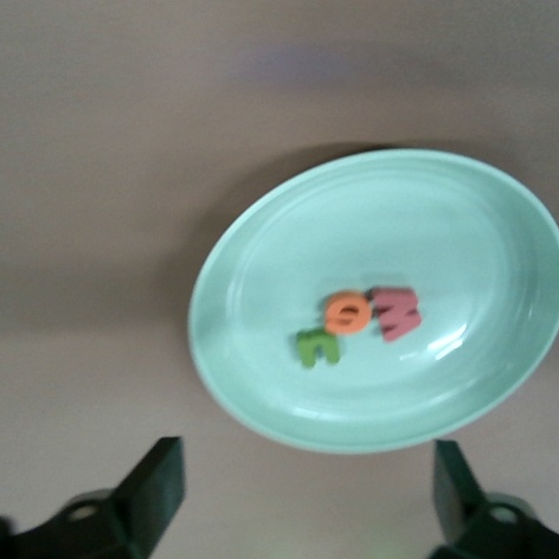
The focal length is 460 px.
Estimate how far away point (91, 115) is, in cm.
18.7
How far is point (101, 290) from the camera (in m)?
0.234
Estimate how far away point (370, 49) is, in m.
0.186
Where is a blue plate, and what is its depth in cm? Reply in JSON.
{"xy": [436, 224], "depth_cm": 22.9}
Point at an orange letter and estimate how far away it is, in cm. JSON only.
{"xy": [348, 310], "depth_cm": 25.2}
